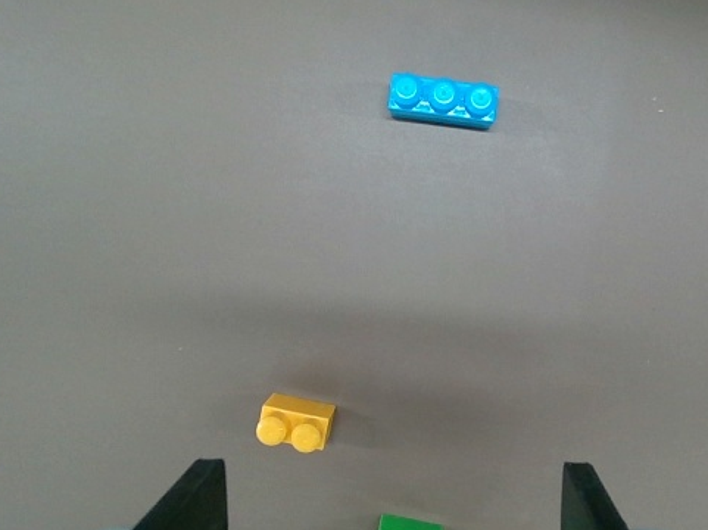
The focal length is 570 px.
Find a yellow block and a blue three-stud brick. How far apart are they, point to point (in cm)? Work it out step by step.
Yellow block: at (296, 421), depth ≈ 51.7 cm
Blue three-stud brick: at (436, 99), depth ≈ 48.6 cm
Offset across the image ≈ 31.1 cm
Depth offset = 51.7 - 48.6 = 3.1 cm
Straight-line distance = √(offset across the image² + depth offset²) = √(31.1² + 3.1²) = 31.3 cm
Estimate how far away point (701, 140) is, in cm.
54.6
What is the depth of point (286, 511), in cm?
56.8
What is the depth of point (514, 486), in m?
0.570
